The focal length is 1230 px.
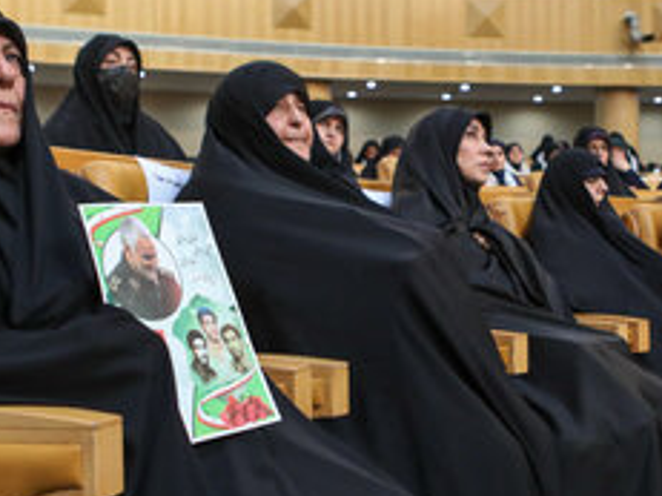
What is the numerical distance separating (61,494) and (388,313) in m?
0.85

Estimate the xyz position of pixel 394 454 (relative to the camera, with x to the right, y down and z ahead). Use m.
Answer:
(0.11, 0.36, 2.17)

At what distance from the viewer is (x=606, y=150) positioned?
7.15 metres

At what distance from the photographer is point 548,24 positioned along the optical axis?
14295 mm

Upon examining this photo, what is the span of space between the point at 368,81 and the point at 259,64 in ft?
38.6

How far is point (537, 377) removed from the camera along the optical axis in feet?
9.09

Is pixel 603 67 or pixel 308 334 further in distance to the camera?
pixel 603 67

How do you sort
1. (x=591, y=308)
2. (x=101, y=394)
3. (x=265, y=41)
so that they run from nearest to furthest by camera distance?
(x=101, y=394), (x=591, y=308), (x=265, y=41)

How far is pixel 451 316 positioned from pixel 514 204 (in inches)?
59.0

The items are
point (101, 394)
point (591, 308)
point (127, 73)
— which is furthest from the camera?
point (127, 73)

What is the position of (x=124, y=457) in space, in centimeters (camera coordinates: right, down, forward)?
(-25, 26, 156)

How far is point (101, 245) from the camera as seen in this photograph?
5.93 ft

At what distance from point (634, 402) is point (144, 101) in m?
12.5

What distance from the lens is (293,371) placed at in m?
1.97

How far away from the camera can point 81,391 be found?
1608mm

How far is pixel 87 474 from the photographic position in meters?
1.42

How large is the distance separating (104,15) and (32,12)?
0.69 metres

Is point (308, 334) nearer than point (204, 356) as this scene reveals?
No

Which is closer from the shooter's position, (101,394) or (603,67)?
(101,394)

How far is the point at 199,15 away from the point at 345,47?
1.62 m

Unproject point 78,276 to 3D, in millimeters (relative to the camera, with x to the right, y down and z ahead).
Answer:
(-345, 40, 1768)

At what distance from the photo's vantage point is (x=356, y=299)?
2.18 meters

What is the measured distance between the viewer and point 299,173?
7.78 ft
